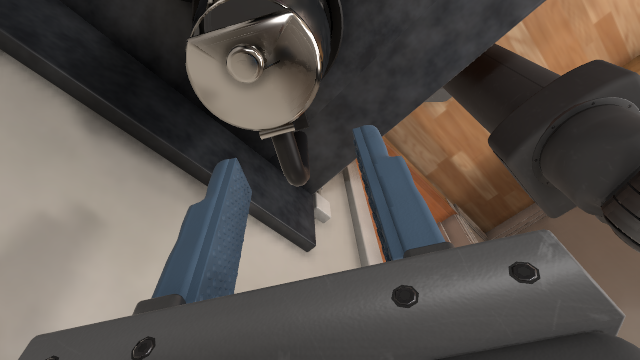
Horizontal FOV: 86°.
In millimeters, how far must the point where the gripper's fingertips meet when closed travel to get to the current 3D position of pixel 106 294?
173

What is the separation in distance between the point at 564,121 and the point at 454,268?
0.61 m

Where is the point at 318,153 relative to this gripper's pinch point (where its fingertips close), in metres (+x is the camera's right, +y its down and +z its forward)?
(0.007, -0.029, 0.324)

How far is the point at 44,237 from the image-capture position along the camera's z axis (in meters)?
0.22

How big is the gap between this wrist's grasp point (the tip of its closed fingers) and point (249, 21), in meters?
0.12

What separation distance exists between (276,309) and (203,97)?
0.21 metres

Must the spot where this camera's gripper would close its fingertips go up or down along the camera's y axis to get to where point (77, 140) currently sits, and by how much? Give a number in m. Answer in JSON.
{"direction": "up", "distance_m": 0.025}

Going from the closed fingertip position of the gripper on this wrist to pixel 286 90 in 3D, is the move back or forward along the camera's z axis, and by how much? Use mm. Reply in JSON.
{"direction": "forward", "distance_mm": 91}

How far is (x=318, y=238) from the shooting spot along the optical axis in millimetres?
488

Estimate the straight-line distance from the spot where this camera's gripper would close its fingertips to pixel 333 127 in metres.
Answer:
0.31

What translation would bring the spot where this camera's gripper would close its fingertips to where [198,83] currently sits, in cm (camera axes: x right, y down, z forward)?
(-7.7, -6.0, 8.7)

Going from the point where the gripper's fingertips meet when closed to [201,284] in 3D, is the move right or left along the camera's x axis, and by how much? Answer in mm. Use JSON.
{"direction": "left", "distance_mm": 23}

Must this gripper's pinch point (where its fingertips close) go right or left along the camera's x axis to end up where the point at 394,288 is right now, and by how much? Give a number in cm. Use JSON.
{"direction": "right", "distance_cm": 2.3}

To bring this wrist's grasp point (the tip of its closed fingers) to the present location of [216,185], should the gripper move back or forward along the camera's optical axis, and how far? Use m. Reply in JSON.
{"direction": "back", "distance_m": 0.020}

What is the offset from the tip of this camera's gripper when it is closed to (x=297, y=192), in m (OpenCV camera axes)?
(-0.023, 0.026, 0.334)

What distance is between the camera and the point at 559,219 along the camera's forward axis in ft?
5.37

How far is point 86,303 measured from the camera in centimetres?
21.5

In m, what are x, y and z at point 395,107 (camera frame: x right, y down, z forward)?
(0.098, -0.094, 0.446)

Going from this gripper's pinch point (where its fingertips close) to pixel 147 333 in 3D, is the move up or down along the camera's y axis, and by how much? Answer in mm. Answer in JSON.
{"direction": "down", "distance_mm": 39}

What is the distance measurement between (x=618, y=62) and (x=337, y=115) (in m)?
1.54
